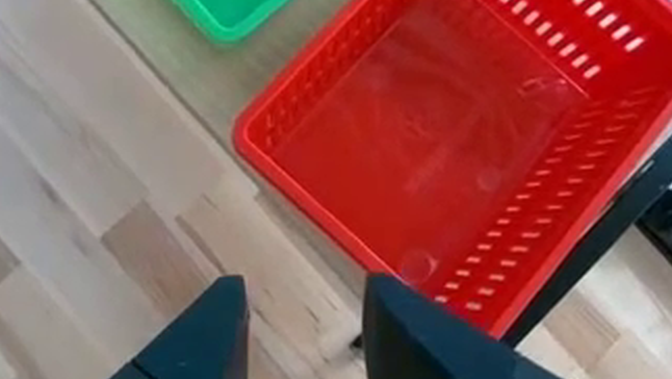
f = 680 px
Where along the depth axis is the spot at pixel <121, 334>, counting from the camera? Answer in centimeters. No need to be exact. 40
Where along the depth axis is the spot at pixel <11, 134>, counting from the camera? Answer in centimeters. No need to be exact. 41
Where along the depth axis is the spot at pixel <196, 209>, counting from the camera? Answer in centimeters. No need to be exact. 43
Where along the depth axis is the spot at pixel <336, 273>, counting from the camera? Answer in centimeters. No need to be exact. 44
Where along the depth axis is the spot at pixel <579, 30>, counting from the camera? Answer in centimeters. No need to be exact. 30
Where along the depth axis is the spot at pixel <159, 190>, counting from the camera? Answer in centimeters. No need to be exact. 42
